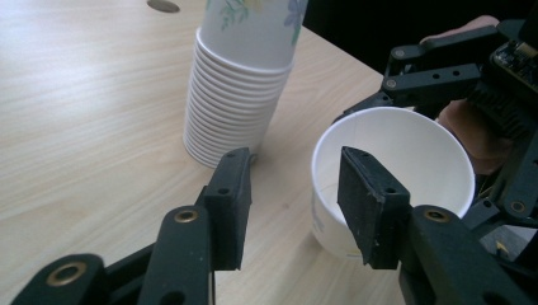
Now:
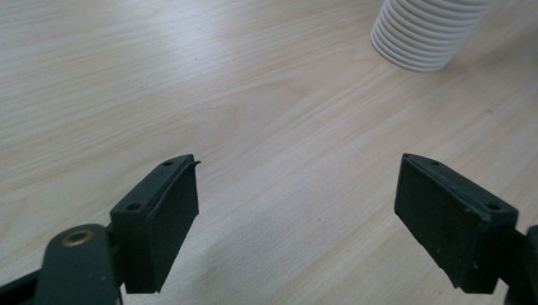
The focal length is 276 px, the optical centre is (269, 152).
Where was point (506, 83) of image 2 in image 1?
[307, 172]
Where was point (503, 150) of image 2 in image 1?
[293, 248]
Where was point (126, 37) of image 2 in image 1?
out of view
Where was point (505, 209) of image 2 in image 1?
on the gripper
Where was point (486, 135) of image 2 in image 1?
[280, 233]
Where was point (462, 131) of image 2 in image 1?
[258, 233]
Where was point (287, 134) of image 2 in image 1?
hidden
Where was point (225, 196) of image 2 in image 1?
out of view
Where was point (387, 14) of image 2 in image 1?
[187, 119]
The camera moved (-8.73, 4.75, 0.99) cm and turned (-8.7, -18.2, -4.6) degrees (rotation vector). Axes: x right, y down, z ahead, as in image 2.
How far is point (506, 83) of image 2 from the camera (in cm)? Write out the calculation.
In image 1: (307, 172)
Lens distortion: small
Corrected for the turn = (307, 172) rotated by (8.7, 18.2, 4.6) degrees = (404, 137)
Shift in x = 404 − 506 = -102 px
Pixels from centre = 404 − 269 = 135 px
Depth = (focal length × move right − pixels from centre × move ahead) / shift = (276 × (-8.73) − 135 × 0.99) / (-102) = (-2409.48 − 133.65) / (-102) = -2543.13 / (-102) = 24.9 cm
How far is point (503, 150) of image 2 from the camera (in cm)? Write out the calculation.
In image 1: (293, 248)
Lens distortion: small
Corrected for the turn = (293, 248) rotated by (8.7, 18.2, 4.6) degrees = (377, 213)
Shift in x = 377 − 503 = -126 px
Pixels from centre = 377 − 269 = 108 px
Depth = (focal length × move right − pixels from centre × move ahead) / shift = (276 × (-8.73) − 108 × 0.99) / (-126) = (-2409.48 − 106.92) / (-126) = -2516.4 / (-126) = 20.0 cm
